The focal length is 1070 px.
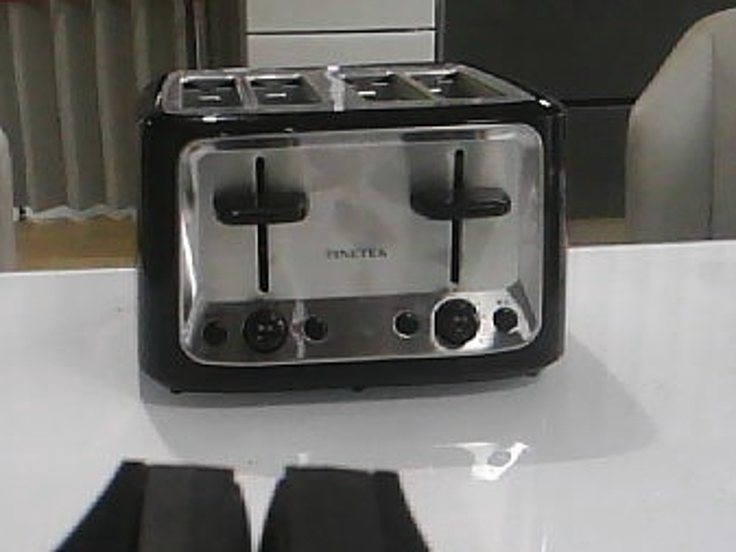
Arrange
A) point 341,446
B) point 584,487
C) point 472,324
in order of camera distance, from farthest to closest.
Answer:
point 472,324
point 341,446
point 584,487

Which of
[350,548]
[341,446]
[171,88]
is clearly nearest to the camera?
[350,548]

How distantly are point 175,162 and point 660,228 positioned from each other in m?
1.30

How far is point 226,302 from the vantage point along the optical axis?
0.63m

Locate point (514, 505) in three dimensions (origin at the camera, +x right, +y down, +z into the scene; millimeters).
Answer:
(72, 113, 537)

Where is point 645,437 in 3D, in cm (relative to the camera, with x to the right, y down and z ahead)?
(15.3, 9.0, 61.3)

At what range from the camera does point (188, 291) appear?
62.3 centimetres

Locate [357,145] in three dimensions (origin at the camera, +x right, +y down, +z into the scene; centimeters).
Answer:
(-0.6, -7.5, 61.4)

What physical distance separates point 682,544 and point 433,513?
11.3 cm

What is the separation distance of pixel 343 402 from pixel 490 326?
9.9 centimetres

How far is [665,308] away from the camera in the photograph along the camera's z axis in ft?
2.70

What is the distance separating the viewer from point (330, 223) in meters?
0.63

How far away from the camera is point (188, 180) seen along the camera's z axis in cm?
60.3

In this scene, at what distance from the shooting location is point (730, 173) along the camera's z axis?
177.5 cm

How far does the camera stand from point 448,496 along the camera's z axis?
54.3 centimetres

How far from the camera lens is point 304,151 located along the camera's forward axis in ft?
2.01

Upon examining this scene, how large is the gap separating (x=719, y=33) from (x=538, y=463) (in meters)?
1.35

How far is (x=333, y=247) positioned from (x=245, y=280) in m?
0.06

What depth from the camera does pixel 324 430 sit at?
616 millimetres

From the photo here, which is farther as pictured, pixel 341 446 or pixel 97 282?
pixel 97 282

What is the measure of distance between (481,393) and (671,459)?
124 mm

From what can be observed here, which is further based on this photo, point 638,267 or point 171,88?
point 638,267

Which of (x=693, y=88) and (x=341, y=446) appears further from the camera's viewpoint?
(x=693, y=88)
